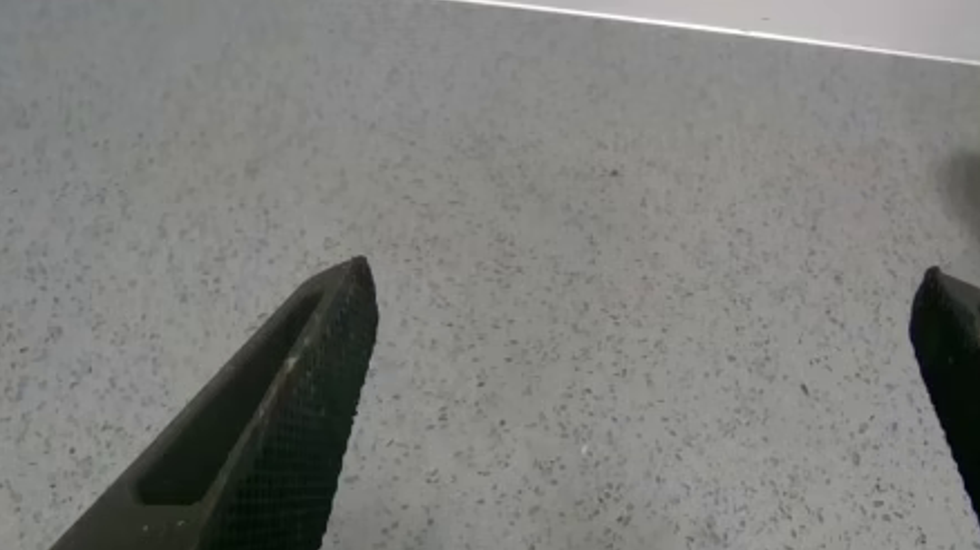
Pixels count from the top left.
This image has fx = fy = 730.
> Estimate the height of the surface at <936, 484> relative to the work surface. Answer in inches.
0.0
